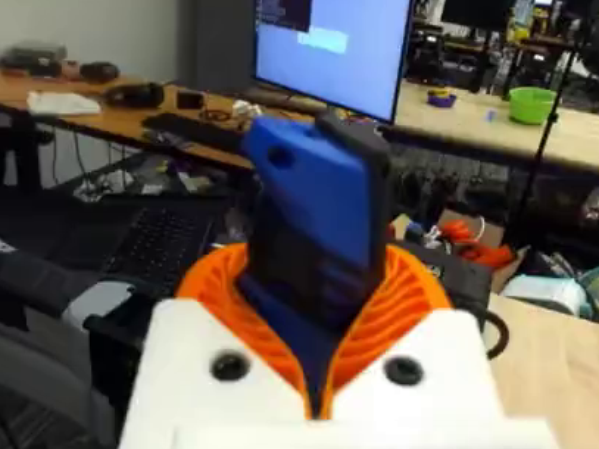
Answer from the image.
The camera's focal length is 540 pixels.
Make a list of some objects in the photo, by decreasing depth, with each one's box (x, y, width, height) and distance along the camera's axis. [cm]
- green bowl: [509, 87, 46, 38], 250.0 cm
- white paper: [26, 91, 76, 24], 179.9 cm
- black keyboard: [143, 113, 101, 42], 172.9 cm
- black keyboard: [104, 208, 109, 88], 87.4 cm

